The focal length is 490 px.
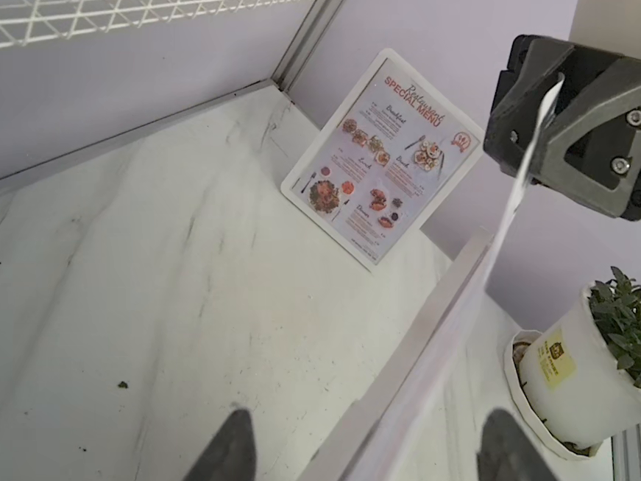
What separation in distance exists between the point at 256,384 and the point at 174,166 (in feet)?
0.81

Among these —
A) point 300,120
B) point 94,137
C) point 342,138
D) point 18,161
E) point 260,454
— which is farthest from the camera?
point 300,120

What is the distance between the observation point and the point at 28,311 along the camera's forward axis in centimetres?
42.2

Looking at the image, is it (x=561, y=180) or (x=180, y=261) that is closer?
(x=561, y=180)

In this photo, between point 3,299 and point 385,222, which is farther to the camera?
point 385,222

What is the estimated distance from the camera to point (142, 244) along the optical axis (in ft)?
1.65

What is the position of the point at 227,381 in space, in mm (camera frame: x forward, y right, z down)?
(472, -77, 111)

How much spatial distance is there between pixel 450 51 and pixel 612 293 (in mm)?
382

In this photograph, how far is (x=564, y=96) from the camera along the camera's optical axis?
0.700 feet

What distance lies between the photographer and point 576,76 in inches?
8.42

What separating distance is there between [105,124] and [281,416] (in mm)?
334

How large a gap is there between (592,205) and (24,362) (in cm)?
39.6

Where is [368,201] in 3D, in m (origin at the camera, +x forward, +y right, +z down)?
(0.623, 0.063, -0.049)

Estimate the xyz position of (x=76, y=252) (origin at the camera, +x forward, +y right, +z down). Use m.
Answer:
(0.467, -0.209, 0.005)

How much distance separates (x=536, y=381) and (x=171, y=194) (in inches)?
19.83

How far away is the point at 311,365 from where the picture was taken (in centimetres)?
52.5

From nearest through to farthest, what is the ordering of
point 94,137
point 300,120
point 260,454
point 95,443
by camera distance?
point 95,443 < point 260,454 < point 94,137 < point 300,120

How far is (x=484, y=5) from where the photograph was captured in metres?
0.64

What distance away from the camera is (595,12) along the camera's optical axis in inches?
8.20

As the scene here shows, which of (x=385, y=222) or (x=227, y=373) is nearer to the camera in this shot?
(x=227, y=373)

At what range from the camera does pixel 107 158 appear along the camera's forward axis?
0.54 metres

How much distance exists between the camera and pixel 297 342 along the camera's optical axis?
1.742 ft

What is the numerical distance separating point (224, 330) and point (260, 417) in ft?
0.26
